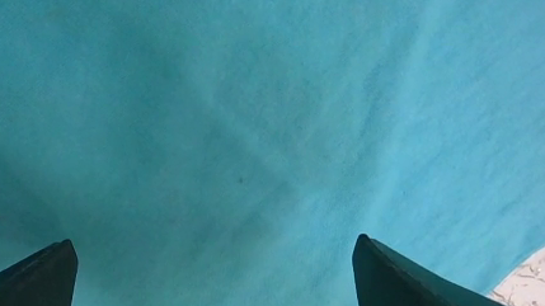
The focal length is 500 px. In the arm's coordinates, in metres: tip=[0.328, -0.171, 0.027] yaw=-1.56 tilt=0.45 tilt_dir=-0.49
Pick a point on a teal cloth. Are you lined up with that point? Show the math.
Teal cloth: at (207, 83)
Spot straight below the gripper: (199, 222)
Offset right in the image ≈ 0.003 m
Offset up in the image ≈ 0.047 m
Image right, in the arm's axes = (cos(yaw), sin(yaw)) = (cos(-1.56), sin(-1.56)) = (0.011, -1.000)
Image up, in the arm's axes = (-sin(yaw), cos(yaw)) = (1.000, 0.011)
Move = offset right × image right + offset up × image up = 0.003 × (0.011, -1.000) + 0.047 × (1.000, 0.011) = (0.047, -0.002) m
New position = tip + move = (0.328, -0.171) + (0.047, -0.002) = (0.375, -0.173) m
Distance to move = √(0.047² + (-0.002)²) = 0.047 m
Lined up (within 0.02 m)? 0.047 ≥ 0.02, so no
